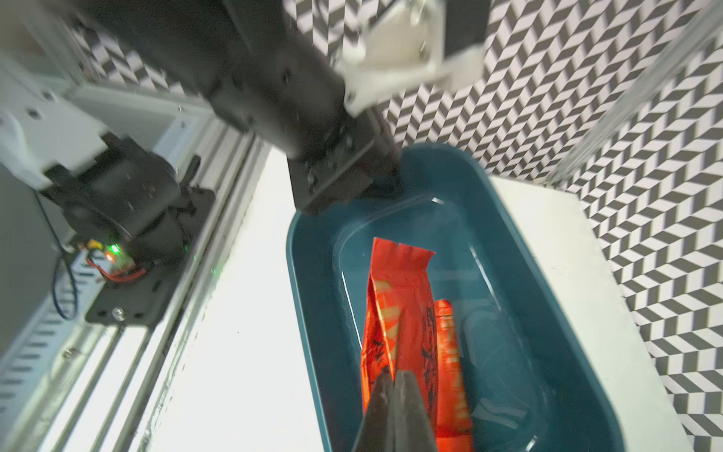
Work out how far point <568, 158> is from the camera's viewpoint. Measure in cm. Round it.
59 centimeters
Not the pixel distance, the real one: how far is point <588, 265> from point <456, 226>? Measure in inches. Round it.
17 inches
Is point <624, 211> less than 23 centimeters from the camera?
no
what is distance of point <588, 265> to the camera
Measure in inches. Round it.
20 inches
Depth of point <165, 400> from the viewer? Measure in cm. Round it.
27 centimeters
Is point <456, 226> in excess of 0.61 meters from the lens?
no
